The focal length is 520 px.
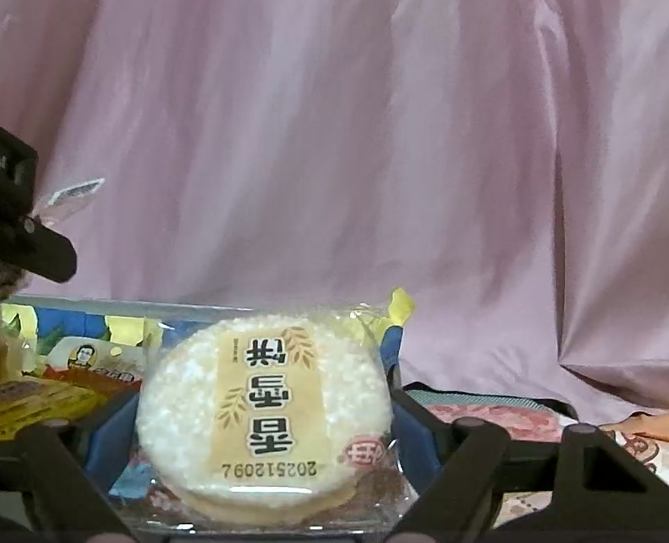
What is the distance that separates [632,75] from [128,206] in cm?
48.3

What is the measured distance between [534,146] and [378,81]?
0.175 m

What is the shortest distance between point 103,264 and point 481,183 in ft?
1.202

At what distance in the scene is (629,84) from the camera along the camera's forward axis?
0.381 metres

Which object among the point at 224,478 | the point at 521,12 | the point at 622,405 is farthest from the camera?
the point at 521,12

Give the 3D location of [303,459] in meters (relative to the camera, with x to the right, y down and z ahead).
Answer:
(-0.006, 0.042, 0.110)

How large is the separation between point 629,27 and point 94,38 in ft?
1.721

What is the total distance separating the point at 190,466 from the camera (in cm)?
10.6

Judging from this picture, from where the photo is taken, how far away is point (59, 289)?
0.462 metres

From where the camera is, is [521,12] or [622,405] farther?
[521,12]

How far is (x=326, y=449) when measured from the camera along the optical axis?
0.112 meters

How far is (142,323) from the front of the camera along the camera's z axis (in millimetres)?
390

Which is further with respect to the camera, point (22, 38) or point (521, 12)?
point (521, 12)

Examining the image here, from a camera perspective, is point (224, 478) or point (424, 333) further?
point (424, 333)

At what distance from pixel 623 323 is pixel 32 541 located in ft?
1.686

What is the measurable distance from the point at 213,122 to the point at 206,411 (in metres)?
0.344

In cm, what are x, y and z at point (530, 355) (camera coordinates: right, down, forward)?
(18.9, 7.9, 46.2)

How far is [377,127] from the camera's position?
0.422 metres

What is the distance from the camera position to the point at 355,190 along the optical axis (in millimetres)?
441

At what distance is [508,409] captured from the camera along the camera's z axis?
0.913 feet

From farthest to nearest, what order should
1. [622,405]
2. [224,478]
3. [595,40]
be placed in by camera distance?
1. [595,40]
2. [622,405]
3. [224,478]

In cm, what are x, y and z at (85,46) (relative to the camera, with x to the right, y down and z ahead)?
(-25.4, -24.0, 45.5)

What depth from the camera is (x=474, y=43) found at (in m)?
0.409
